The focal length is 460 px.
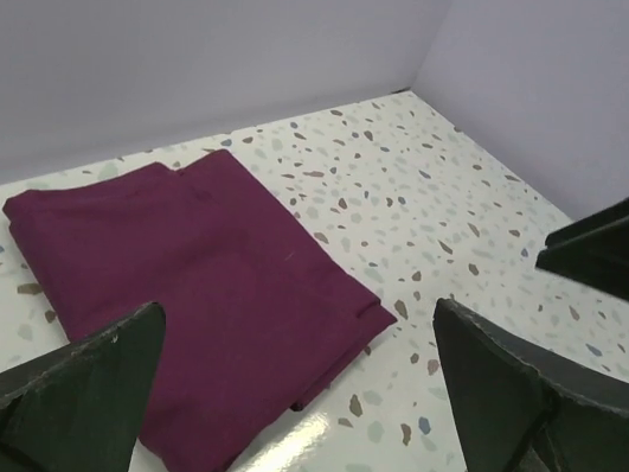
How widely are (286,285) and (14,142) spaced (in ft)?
1.020

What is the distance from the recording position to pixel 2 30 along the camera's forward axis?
0.387 meters

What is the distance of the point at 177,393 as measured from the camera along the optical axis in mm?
347

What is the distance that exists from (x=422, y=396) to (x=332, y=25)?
0.500m

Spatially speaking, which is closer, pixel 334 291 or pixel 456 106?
pixel 334 291

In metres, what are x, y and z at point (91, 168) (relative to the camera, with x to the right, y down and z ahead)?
(-0.246, -0.074, 0.512)

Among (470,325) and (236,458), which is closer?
(470,325)

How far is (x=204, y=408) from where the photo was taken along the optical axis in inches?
13.20

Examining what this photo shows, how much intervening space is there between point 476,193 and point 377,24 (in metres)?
0.305

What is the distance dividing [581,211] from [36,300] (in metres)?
0.786

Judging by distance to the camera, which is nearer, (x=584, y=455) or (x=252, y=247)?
(x=584, y=455)

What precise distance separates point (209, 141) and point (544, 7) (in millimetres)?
559

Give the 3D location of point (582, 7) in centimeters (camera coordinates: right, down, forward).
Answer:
(39.9, -34.0, 66.7)

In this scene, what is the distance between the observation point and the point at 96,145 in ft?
1.746

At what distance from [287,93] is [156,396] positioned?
48.2 cm

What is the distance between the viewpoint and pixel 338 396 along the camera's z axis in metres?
0.416

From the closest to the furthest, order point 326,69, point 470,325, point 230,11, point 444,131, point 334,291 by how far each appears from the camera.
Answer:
point 470,325, point 334,291, point 230,11, point 326,69, point 444,131

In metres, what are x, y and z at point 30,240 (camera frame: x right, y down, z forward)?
(-0.239, 0.003, 0.391)

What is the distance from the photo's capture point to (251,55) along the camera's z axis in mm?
588

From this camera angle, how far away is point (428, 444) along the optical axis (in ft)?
1.347

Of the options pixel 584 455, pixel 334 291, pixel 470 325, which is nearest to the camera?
pixel 584 455

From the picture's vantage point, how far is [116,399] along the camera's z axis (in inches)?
4.42

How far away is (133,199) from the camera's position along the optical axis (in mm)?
446
